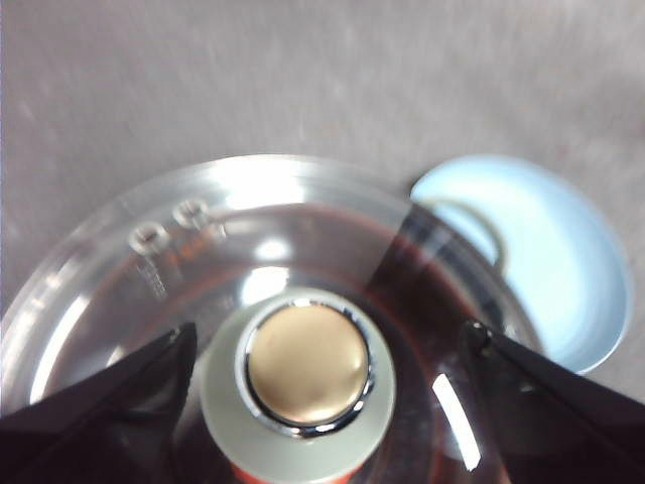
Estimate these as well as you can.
To get my fingers lined up with the blue plate at [556, 252], which way and how far do I move sideways? Give it in mm. 208 to the right
Distance from the jaw tips to the blue plate at [556, 252] along the approach axis? Give it in mm. Digits only. 277
